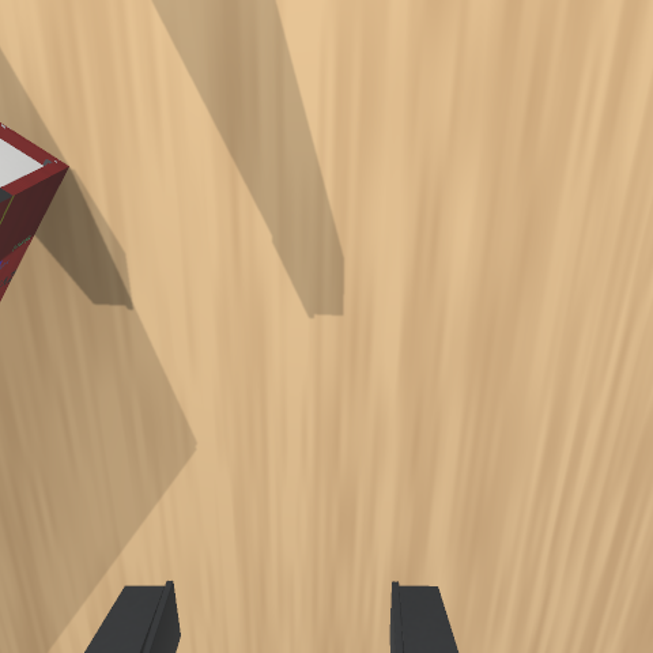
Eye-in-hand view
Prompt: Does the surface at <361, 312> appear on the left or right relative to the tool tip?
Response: Right

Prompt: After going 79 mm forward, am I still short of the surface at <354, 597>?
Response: No

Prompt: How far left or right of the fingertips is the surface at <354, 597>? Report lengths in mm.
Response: 9 mm right

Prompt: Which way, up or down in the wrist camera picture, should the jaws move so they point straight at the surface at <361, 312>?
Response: Up

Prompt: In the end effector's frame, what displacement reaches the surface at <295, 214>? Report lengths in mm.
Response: 0 mm right, 48 mm up, 40 mm forward

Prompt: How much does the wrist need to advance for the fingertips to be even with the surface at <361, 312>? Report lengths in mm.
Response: Roughly 40 mm

